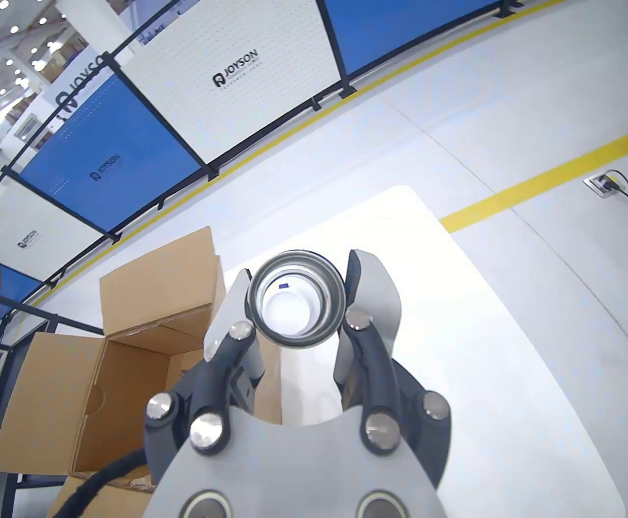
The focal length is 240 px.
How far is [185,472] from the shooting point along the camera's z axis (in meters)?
0.048

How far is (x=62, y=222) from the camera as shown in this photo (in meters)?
2.290

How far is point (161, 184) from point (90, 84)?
0.966 meters

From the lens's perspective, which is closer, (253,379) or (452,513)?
(253,379)

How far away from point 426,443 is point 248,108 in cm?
248.2

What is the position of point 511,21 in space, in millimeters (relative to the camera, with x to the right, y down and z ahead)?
(1690, -1990, 1688)

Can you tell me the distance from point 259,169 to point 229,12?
1.122m

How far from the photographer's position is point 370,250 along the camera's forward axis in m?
0.469

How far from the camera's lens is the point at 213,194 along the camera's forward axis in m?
2.178

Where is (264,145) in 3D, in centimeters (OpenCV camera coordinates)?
(-44.5, -106.9, 223.1)

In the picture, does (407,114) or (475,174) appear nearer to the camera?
(475,174)

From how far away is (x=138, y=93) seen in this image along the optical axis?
1.748m

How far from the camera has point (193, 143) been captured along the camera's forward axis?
215.5 cm

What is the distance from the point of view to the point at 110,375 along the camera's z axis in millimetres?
423

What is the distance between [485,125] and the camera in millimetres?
1296

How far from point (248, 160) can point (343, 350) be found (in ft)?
7.925

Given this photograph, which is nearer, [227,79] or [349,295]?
[349,295]
